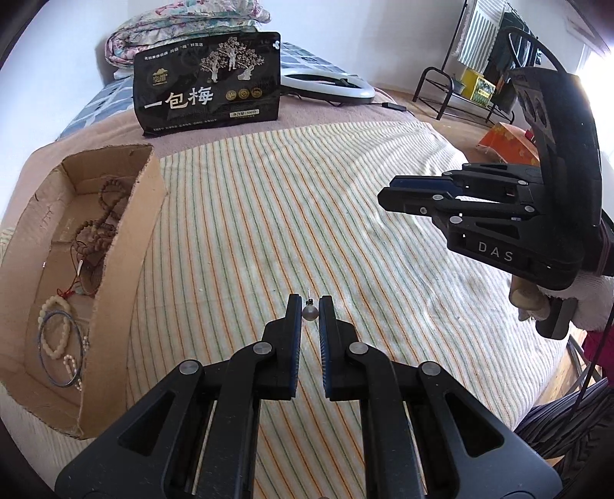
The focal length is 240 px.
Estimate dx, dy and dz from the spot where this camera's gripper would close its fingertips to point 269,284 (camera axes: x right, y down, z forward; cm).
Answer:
(-3.0, -0.1, 5.7)

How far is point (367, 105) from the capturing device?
45.3cm

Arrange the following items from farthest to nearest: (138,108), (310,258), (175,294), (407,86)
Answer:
(407,86), (138,108), (310,258), (175,294)

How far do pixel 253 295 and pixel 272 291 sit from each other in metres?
0.016

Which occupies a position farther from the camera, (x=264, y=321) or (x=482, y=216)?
(x=264, y=321)

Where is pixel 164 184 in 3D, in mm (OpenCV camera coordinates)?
(-168, -69, 236)

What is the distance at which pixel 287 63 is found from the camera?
686mm

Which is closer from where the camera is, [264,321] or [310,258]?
[264,321]

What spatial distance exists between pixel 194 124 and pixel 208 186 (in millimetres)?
155

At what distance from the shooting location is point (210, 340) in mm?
153

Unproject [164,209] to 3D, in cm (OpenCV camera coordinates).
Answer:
(-15.1, -3.5, 21.5)

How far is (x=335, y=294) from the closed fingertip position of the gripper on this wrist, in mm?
65

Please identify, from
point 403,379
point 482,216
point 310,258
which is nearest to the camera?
point 403,379

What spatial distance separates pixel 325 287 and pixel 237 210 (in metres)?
0.113

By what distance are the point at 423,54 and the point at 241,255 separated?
7.623ft

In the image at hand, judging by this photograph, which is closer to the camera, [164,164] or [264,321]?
[264,321]

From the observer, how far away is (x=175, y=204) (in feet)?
0.721

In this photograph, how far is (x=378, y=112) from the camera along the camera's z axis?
439 mm

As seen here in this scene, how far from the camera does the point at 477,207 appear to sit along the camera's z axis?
0.109m

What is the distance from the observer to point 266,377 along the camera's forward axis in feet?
0.227

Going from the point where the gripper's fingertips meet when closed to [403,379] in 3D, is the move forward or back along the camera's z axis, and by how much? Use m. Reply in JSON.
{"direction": "back", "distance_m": 0.065}

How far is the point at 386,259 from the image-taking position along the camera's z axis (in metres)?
0.220

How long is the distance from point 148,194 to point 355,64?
1895mm

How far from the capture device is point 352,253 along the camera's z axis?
216 millimetres

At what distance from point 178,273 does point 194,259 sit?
0.019 metres

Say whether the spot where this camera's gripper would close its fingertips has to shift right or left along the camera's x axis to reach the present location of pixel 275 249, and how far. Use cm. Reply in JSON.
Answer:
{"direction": "left", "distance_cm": 2.8}

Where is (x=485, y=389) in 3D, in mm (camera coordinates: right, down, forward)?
(173, 143, 146)
